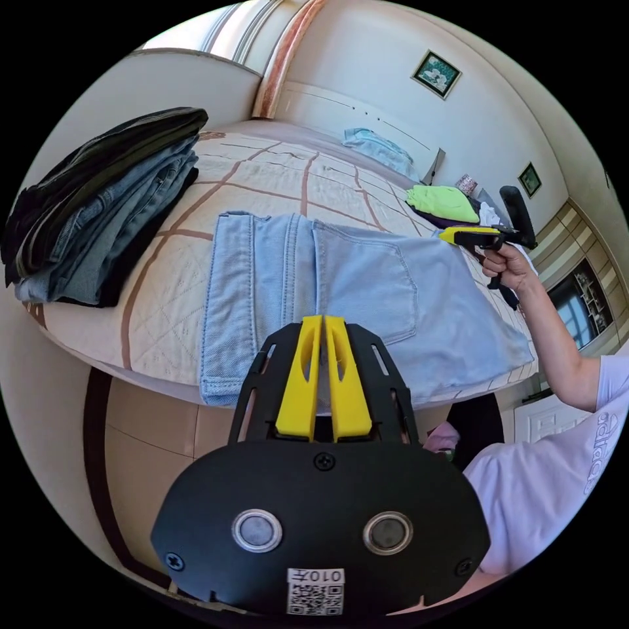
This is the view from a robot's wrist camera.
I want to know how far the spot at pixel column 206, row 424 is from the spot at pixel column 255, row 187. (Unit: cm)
88.8 cm
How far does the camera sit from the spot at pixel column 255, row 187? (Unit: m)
0.358 m
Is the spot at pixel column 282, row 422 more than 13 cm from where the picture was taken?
No
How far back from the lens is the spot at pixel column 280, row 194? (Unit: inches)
14.6 in
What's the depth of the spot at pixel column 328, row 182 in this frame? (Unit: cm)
49.9 cm
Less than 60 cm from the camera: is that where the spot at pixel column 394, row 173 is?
No
